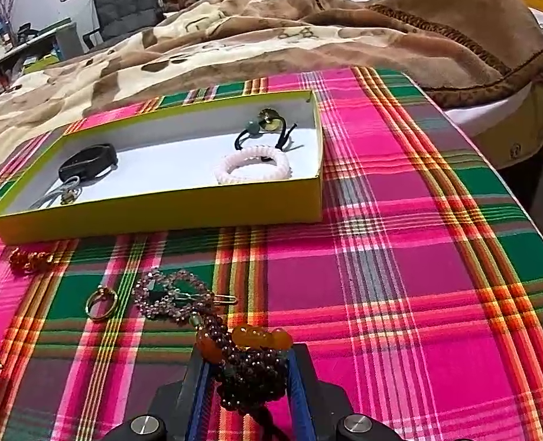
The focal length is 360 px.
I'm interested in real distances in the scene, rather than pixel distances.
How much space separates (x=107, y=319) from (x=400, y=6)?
1030 mm

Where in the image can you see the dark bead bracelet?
(250,370)

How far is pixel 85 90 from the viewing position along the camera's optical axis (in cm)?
80.6

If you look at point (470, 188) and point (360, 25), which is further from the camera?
point (360, 25)

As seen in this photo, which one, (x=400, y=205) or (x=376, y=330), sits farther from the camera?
(x=400, y=205)

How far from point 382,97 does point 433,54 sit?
441mm

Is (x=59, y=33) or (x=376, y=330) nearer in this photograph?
(x=376, y=330)

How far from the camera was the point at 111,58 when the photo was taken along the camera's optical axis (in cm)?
110.2

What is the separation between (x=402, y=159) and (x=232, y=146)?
0.481 ft

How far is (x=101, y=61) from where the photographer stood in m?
1.120

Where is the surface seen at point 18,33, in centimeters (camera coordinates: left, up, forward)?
(177.4, 144.1, 190.7)

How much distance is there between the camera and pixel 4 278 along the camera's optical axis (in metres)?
0.231

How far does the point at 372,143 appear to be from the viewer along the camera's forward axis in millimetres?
296

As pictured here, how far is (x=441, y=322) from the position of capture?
0.524 ft

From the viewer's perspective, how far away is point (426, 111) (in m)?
0.339

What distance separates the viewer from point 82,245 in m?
0.246

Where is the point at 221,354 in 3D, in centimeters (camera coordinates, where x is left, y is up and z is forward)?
(1.5, -4.0, 10.3)

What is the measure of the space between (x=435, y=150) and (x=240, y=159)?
0.161 meters
